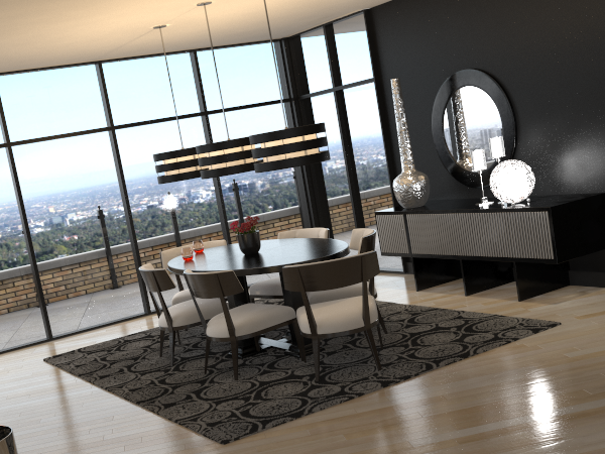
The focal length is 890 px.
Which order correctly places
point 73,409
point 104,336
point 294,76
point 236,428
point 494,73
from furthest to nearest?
point 294,76, point 104,336, point 494,73, point 73,409, point 236,428

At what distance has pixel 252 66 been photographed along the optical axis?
33.6ft

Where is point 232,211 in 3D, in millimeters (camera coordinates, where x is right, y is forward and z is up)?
(-800, 10123, 175)

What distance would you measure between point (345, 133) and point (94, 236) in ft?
9.64

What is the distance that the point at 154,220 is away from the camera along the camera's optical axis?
9647 mm

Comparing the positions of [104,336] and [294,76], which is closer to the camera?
[104,336]

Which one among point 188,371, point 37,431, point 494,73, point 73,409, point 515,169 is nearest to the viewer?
point 37,431

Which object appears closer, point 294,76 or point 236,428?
point 236,428

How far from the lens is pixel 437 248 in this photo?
8.00m

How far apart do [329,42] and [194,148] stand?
2823 mm

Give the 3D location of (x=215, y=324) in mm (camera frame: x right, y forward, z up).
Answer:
(-630, 6372, -702)

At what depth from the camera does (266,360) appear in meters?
6.63

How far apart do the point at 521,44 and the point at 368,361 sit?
3111 millimetres

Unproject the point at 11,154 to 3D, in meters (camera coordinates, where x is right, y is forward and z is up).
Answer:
(-2.90, 8.81, 0.72)

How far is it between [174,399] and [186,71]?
15.8ft

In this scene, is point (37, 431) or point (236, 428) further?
point (37, 431)

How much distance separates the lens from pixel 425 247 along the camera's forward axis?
8150 mm

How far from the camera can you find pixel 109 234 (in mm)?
9387

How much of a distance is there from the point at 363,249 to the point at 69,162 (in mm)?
3886

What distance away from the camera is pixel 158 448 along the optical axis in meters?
5.06

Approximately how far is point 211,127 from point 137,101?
0.90 meters

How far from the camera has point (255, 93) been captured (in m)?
10.3

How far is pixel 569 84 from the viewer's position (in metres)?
7.20
